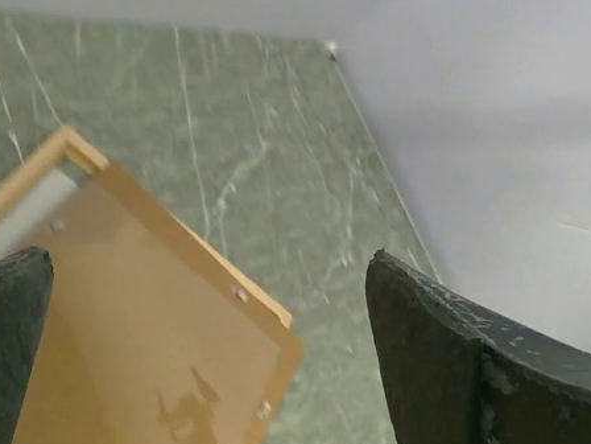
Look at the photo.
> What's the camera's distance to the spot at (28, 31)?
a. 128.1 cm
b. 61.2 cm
b
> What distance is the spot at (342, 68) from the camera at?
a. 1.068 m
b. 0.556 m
a
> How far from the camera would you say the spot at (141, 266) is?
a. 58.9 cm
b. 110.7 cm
a
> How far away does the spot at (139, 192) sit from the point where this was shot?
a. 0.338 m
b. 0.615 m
b
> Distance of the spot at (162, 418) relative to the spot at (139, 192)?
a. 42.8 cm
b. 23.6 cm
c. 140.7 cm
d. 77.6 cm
b
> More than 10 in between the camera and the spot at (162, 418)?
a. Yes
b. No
a
